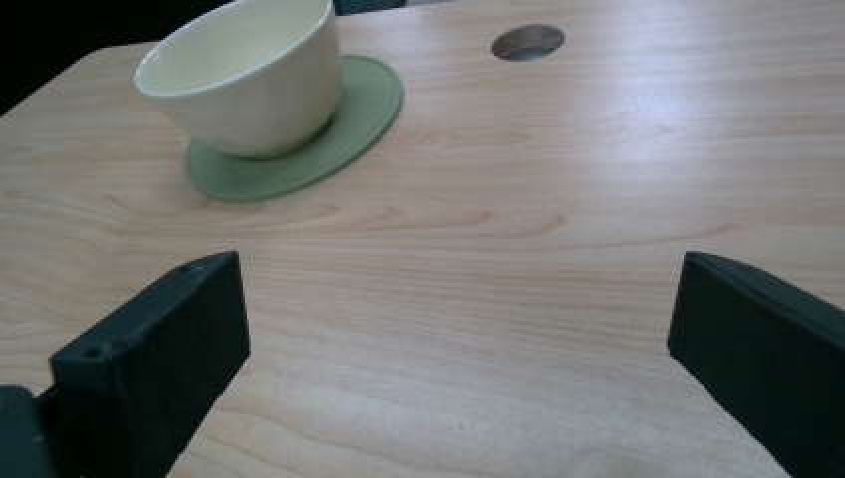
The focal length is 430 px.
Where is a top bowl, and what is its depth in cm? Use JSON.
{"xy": [242, 76], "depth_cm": 20.8}
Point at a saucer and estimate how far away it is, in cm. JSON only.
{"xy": [234, 178], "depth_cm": 27.0}
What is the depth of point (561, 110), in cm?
24.2
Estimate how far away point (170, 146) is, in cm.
32.9
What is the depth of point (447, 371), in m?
0.162
